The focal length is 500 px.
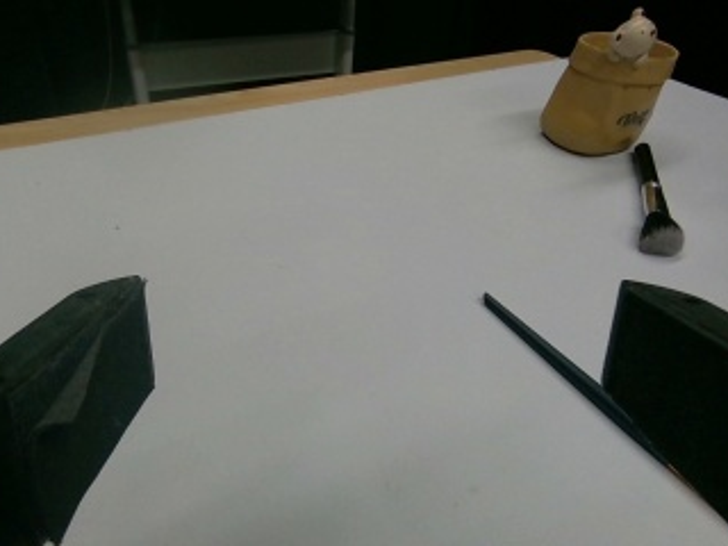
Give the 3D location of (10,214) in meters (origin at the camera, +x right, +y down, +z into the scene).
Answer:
(-0.216, -0.035, 0.286)

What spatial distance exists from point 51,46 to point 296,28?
0.79m

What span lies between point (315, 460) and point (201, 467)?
4.3cm

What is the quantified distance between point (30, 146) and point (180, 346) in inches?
9.74

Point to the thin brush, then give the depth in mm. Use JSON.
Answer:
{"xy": [556, 356], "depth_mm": 242}

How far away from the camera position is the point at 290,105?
453 mm

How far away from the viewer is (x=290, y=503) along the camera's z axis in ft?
0.58

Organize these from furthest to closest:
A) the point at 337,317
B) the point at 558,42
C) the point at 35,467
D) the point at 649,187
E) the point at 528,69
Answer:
the point at 558,42 > the point at 528,69 > the point at 649,187 > the point at 337,317 > the point at 35,467

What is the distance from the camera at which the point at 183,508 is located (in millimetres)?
169

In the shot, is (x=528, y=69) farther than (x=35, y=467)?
Yes

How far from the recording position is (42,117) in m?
1.43

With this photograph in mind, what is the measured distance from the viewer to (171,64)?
157.8cm

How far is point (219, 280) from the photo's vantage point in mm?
262

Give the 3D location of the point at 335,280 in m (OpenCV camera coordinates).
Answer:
(-0.016, 0.004, 0.272)

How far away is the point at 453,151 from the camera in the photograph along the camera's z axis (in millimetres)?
409

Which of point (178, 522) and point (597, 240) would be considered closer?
point (178, 522)

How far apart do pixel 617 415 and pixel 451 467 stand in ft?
0.26

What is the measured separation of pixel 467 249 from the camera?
12.12 inches
